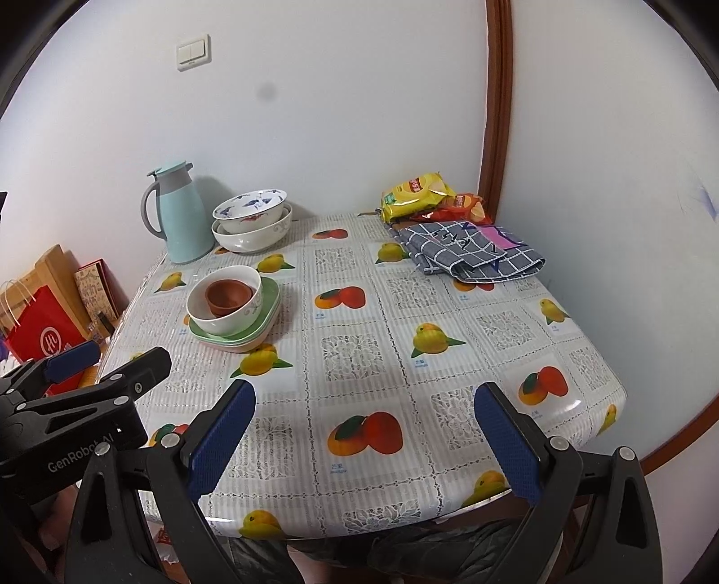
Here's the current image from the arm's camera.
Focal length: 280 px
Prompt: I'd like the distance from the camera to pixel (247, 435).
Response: 278 mm.

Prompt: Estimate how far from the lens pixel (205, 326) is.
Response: 335 mm.

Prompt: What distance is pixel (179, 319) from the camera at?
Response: 422 mm.

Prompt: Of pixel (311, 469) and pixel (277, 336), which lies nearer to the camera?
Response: Pixel (311, 469).

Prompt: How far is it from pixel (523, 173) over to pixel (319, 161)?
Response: 555 mm.

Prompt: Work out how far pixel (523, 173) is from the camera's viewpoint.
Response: 607 mm.

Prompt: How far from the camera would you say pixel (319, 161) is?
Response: 640 mm.

